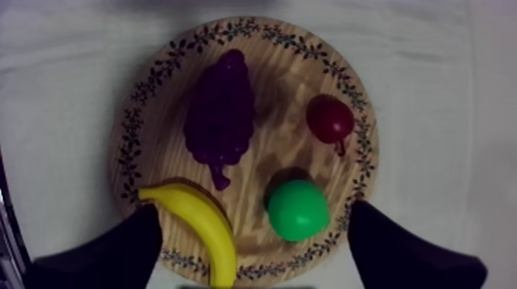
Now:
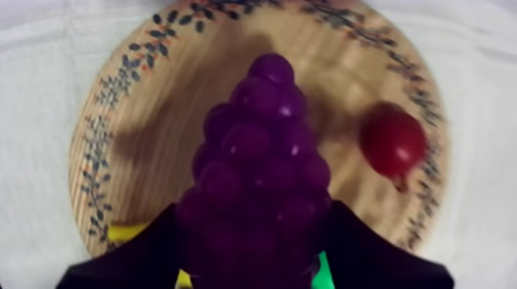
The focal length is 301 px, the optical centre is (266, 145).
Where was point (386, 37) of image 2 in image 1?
[320, 50]
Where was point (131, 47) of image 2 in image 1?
[156, 62]
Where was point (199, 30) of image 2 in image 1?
[200, 51]
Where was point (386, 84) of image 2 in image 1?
[324, 83]
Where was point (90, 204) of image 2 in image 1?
[124, 173]
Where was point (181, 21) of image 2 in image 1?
[188, 46]
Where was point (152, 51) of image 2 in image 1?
[170, 65]
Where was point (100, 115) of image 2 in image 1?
[135, 108]
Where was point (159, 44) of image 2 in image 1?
[175, 61]
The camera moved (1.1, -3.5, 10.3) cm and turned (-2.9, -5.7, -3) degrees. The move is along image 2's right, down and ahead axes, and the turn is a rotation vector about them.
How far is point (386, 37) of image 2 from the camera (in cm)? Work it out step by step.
Match in image 1: (320, 50)
Lens distortion: too large to triangulate
Depth ~ 19.3 cm
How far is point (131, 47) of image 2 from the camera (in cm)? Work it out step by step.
Match in image 1: (156, 62)
Lens distortion: too large to triangulate
Depth ~ 16.7 cm
